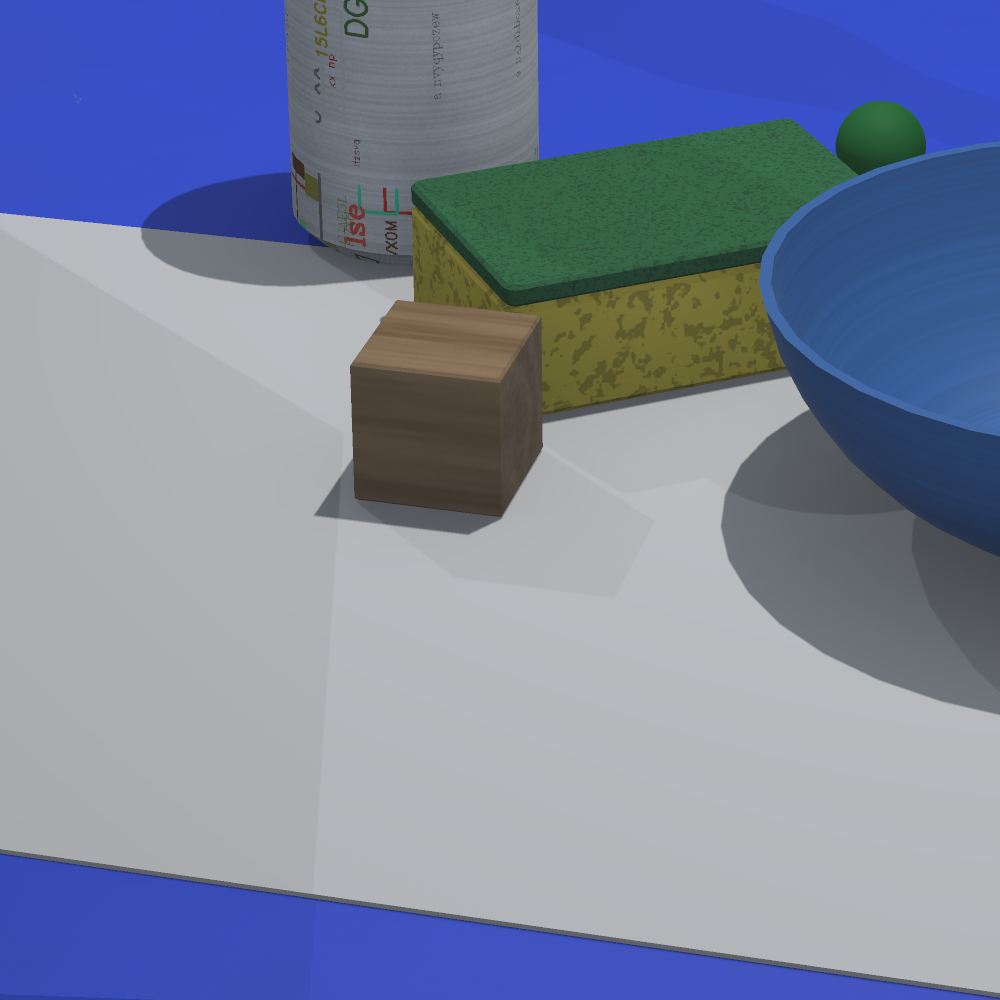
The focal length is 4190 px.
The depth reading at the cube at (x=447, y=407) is 1030 millimetres.
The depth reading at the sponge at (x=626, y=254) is 1084 millimetres.
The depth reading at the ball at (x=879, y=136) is 1199 millimetres.
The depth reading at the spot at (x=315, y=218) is 1174 millimetres.
